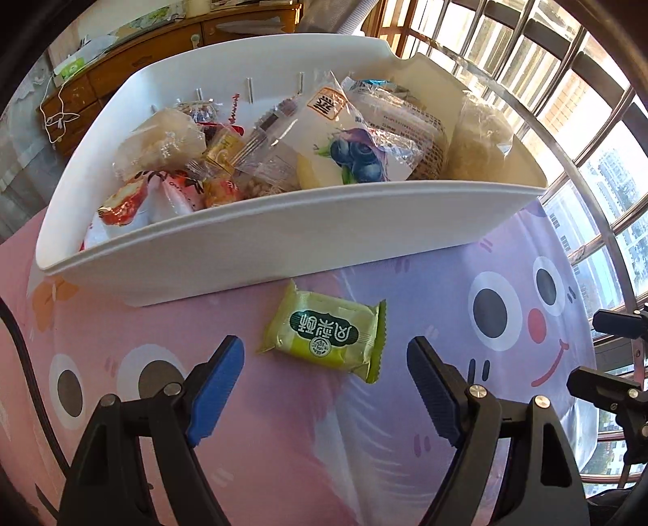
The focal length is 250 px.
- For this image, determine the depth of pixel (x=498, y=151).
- The depth is 4.4 inches.
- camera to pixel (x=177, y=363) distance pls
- That's 5.2 inches.
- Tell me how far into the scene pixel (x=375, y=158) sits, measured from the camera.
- 4.6 inches.
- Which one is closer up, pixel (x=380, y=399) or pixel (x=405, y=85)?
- Pixel (x=380, y=399) is nearer the lens.
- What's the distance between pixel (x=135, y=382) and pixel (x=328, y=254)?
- Looks like 6.1 inches.
